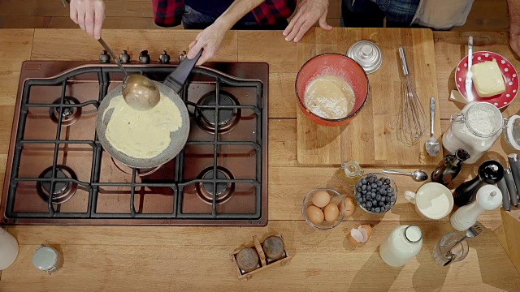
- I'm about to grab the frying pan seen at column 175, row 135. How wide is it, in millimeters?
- Around 222 millimeters.
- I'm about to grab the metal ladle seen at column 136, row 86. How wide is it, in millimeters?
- Around 75 millimeters.
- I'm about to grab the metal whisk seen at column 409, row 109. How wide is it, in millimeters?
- Around 65 millimeters.
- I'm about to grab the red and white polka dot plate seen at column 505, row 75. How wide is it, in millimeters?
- Around 176 millimeters.
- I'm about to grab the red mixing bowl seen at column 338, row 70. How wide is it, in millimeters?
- Around 189 millimeters.
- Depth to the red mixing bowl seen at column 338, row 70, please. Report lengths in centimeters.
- Around 165.3 centimeters.
